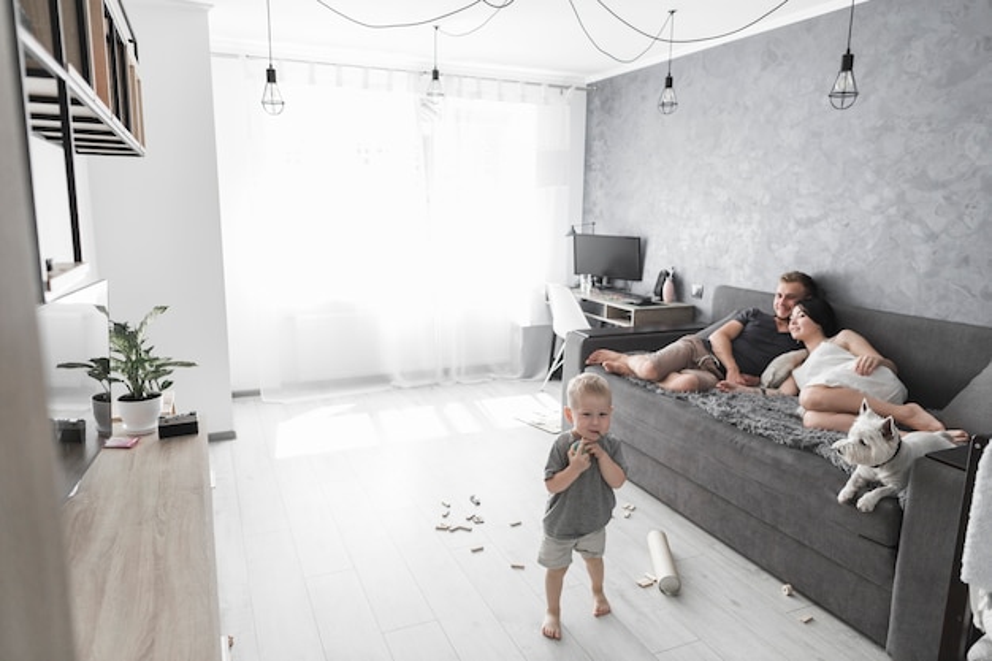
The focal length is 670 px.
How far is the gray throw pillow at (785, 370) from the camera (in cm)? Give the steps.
Endpoints: (763, 388), (804, 348)
Actual span ~ 30.8 cm
Span in pixels = sqrt((804 - 763)**2 + (388 - 348)**2) = 57 px
Distance = focal length * actual span / span in pixels = 670 * 30.8 / 57 = 362.0 cm
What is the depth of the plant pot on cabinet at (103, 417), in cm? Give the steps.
Endpoints: (101, 392), (103, 437)
Actual span ~ 15.3 cm
Span in pixels = sqrt((103 - 101)**2 + (437 - 392)**2) = 45 px
Distance = focal length * actual span / span in pixels = 670 * 15.3 / 45 = 227.8 cm
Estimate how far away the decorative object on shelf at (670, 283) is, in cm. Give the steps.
Endpoints: (668, 268), (670, 303)
Actual span ~ 26.3 cm
Span in pixels = sqrt((670 - 668)**2 + (303 - 268)**2) = 35 px
Distance = focal length * actual span / span in pixels = 670 * 26.3 / 35 = 503.5 cm
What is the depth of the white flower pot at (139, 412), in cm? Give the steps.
Endpoints: (116, 406), (161, 406)
Actual span ~ 15.6 cm
Span in pixels = 161 - 116 = 45 px
Distance = focal length * actual span / span in pixels = 670 * 15.6 / 45 = 232.3 cm
